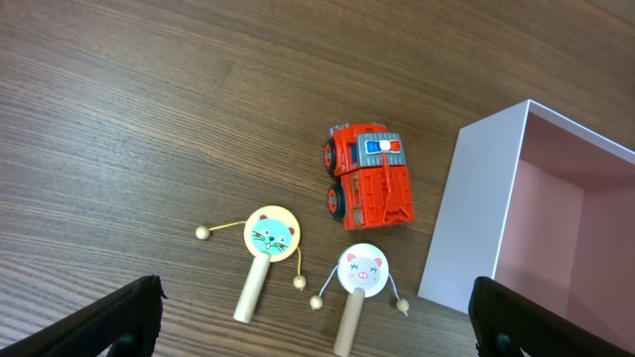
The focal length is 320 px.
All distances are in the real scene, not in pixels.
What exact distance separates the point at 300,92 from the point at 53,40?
0.223 m

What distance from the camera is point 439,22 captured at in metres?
0.384

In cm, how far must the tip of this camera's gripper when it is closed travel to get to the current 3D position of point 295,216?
21.2

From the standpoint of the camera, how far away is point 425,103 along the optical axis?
36.1cm

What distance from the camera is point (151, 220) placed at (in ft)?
0.906

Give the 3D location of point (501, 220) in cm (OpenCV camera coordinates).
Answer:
(14.4, 3.3, 25.1)

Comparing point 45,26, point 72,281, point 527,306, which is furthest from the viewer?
point 45,26

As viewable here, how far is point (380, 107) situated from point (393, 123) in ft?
0.072

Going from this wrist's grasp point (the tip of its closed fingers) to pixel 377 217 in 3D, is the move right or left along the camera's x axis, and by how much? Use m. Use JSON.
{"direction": "right", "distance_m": 0.048}

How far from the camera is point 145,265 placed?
0.884ft

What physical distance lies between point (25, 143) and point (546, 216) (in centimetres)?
52.7

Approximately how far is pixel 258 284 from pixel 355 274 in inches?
3.54

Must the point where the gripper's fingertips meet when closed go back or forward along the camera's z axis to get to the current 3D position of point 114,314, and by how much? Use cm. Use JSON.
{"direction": "back", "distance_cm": 2.2}

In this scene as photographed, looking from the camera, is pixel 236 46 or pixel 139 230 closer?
pixel 139 230

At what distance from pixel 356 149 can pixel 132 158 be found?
0.639 feet

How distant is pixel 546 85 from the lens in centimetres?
40.8

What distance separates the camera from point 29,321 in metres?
0.245

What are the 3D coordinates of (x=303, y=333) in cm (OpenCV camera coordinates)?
(-1.3, 14.0, 29.1)

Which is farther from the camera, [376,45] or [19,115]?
[376,45]

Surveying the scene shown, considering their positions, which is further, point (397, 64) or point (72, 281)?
point (397, 64)

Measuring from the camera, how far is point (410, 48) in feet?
1.206

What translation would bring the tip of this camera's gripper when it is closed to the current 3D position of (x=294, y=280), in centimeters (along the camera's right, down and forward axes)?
(-2.0, 5.7, 19.4)

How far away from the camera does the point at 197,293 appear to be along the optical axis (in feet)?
0.905

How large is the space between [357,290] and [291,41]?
0.257 metres

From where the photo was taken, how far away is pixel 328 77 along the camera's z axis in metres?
0.337

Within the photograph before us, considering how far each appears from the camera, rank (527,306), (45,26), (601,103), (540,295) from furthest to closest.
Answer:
(601,103)
(540,295)
(45,26)
(527,306)

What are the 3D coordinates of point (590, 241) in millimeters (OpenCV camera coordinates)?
(313, 72, 365)
